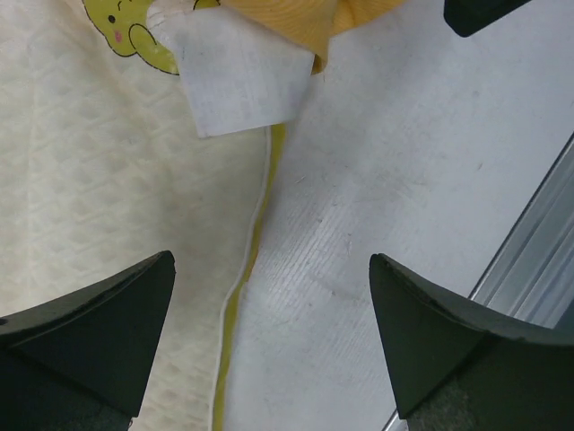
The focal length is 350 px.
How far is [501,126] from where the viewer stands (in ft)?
0.923

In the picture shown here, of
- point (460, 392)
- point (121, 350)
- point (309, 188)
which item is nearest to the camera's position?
point (460, 392)

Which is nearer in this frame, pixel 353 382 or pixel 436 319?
pixel 436 319

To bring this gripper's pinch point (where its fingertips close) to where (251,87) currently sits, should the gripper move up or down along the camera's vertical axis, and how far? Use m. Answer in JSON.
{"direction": "up", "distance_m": 0.088}

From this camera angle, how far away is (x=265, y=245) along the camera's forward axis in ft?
0.877

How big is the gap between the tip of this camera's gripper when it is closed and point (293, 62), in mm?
110

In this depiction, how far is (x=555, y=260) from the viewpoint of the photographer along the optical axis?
1.007ft

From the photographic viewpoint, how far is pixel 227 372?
0.272 metres

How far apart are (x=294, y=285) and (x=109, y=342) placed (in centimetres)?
18.9

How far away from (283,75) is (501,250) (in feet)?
0.783

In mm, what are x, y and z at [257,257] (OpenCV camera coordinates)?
(-20, 28, 265)

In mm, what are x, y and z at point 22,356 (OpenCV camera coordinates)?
(-48, 25, 64)

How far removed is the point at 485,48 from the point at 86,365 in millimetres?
323

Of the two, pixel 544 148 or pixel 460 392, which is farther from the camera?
pixel 544 148

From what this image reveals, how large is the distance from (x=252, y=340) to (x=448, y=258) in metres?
0.174

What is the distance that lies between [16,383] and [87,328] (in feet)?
0.072

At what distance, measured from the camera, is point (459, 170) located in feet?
0.924

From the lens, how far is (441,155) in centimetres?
27.8

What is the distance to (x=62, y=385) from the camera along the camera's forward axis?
0.249 ft

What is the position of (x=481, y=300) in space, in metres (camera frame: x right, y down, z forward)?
(0.169, 0.070, 0.302)

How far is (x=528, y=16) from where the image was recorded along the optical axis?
0.891 feet

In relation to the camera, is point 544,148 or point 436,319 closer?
point 436,319

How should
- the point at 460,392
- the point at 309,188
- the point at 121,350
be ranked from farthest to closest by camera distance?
the point at 309,188 > the point at 121,350 > the point at 460,392

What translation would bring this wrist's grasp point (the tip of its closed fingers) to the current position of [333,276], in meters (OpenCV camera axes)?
(0.043, 0.027, 0.130)

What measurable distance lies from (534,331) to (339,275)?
210 mm

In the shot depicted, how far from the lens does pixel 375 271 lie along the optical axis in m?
0.143

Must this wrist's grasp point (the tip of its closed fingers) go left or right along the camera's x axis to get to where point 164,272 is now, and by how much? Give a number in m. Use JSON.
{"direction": "left", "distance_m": 0.043}
